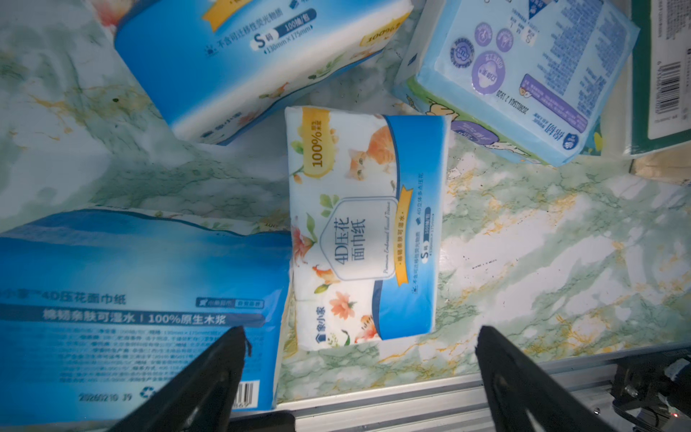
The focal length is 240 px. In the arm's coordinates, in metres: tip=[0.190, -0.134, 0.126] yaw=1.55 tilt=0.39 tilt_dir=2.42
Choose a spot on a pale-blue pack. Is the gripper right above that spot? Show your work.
Pale-blue pack: pixel (126, 288)
Going straight down, the gripper lands at: (336, 282)
Offset right in the image ≈ -0.097 m
Offset up in the image ≈ 0.011 m, ignoring height (the point only appears below the landing spot because of the viewpoint)
Image right, in the arm's axes = (cos(yaw), sin(yaw)) = (cos(1.55), sin(1.55)) = (0.021, 1.000)
Image up, in the arm's axes = (-sin(yaw), cos(yaw)) = (-1.000, 0.021)
Move = offset right · image right + offset up · image up = -0.097 · (0.021, 1.000) + 0.011 · (-1.000, 0.021) = (-0.013, -0.097) m
New position = tip + move = (0.190, -0.134) + (-0.013, -0.097) = (0.177, -0.231) m
Length of the move = √((-0.013)² + (-0.097)²) = 0.098 m
Lined up (within 0.02 m)? 0.098 ≥ 0.02, so no
